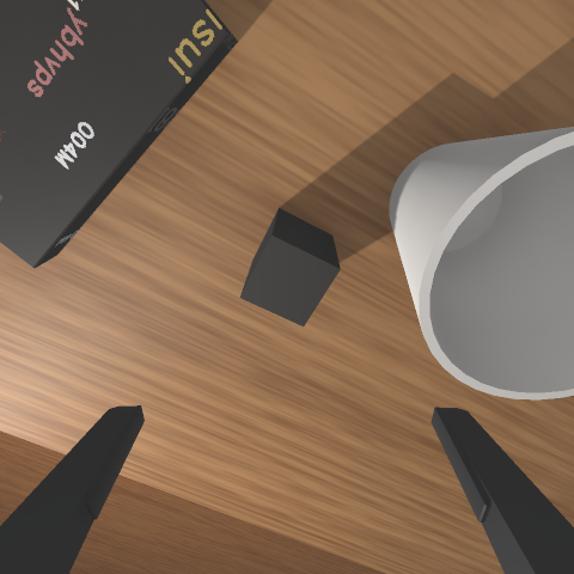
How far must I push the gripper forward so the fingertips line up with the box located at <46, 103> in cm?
10.2 cm
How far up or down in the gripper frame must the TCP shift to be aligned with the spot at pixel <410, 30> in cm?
Up by 10.2 cm
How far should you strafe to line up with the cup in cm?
Right by 10.8 cm
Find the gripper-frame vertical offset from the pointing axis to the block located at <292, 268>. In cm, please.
Up by 0.9 cm
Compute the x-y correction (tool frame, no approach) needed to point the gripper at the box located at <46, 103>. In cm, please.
Left by 10.3 cm / up by 7.3 cm
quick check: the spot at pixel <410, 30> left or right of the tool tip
Right
